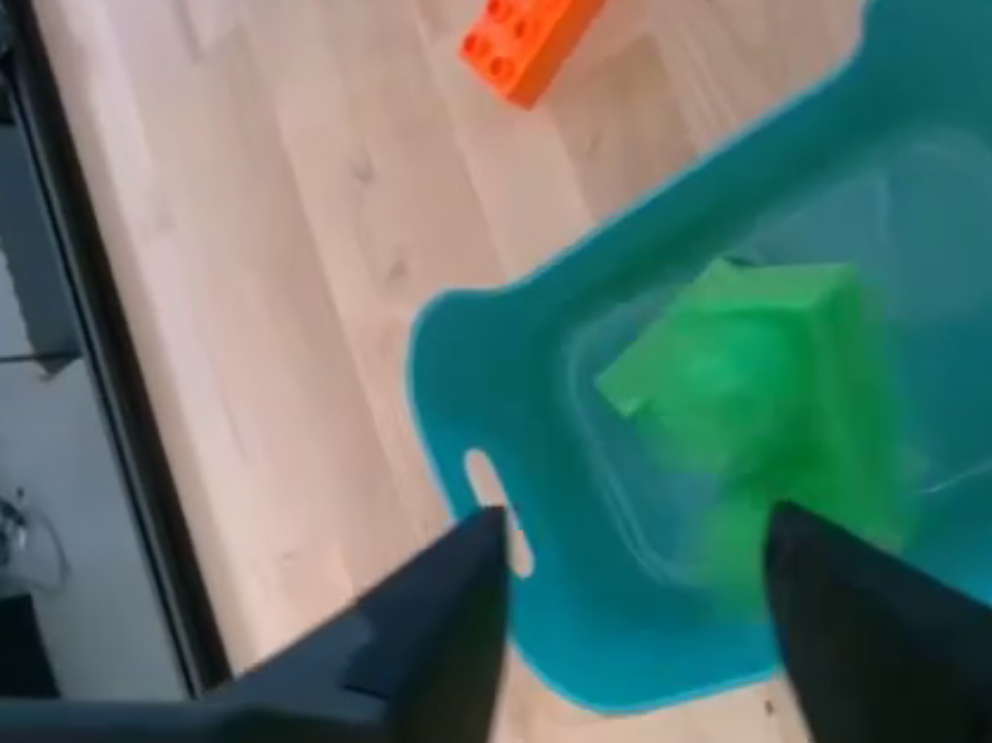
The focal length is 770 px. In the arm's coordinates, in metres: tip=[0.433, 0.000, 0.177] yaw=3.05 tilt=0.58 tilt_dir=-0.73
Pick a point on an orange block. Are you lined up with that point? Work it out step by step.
Orange block: at (522, 39)
Spot straight below the gripper: (837, 461)
Offset right in the image ≈ -0.109 m
Offset up in the image ≈ 0.158 m
Image right, in the arm's axes = (cos(yaw), sin(yaw)) = (cos(3.05), sin(3.05)) = (-0.996, 0.091)
Image up, in the arm's axes = (-sin(yaw), cos(yaw)) = (-0.091, -0.996)
Move = offset right × image right + offset up × image up = -0.109 × (-0.996, 0.091) + 0.158 × (-0.091, -0.996) = (0.094, -0.167) m
Goal = tip + move = (0.433, 0.000) + (0.094, -0.167) = (0.527, -0.167) m
Distance to move = √(0.094² + (-0.167)²) = 0.192 m
Lined up (within 0.02 m)? 0.192 ≥ 0.02, so no
